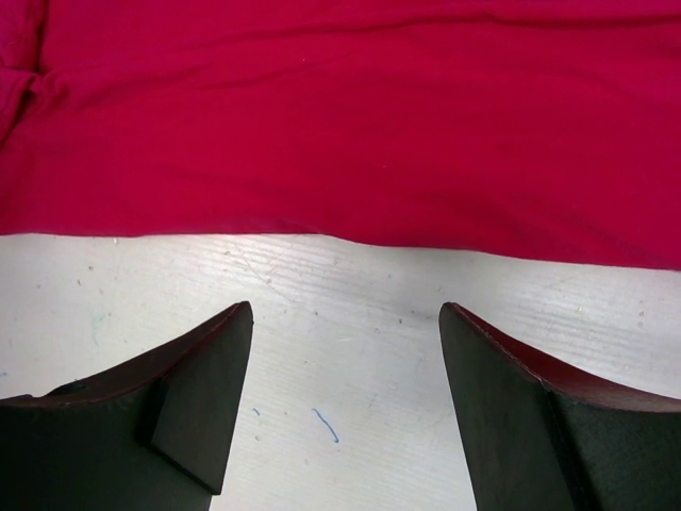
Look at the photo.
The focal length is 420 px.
What's the camera's distance to the spot at [254, 198]?
[a] 9.0 cm
[b] 14.2 cm
[c] 22.4 cm

c

Give me the direct distance from the spot at [333, 449] to the spot at [482, 475].
[a] 55.2 cm
[b] 29.2 cm
[c] 104.2 cm
[d] 15.5 cm

d

how far away is the spot at [333, 449] from the camera in this shot
[a] 34.6 cm
[b] 24.2 cm
[c] 17.0 cm

b

